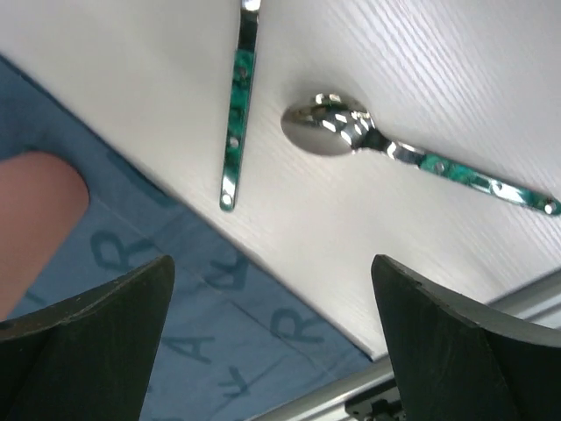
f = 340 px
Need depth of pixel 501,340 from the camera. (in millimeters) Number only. 64
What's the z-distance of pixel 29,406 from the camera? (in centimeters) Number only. 6.4
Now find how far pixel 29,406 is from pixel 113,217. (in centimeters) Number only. 23.4
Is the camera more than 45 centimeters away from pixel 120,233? No.
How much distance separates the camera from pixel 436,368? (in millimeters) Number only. 90
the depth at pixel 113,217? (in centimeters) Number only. 27.8
